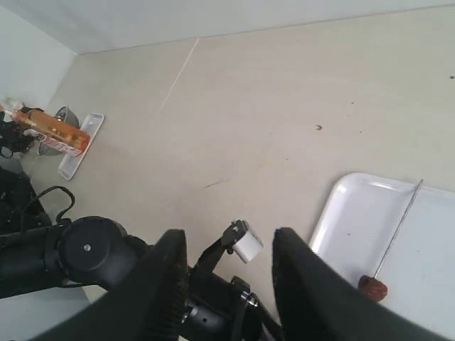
If we only count the gripper's forward direction, how far is the metal skewer from the fingertips? Tell me briefly. Answer: Looks like 25.2 centimeters.
Compared with the jaws, is the white tray at (367, 204) on the left or the right? Tell me briefly. Answer: Right, I think.
Is the metal skewer left or right of the gripper, and by how much? Tell me briefly. Answer: Best guess: 21.5 centimeters to the right.
What is the depth value of the white tray at (367, 204)? Tell me briefly. Answer: Roughly 42.7 centimeters from the viewpoint.
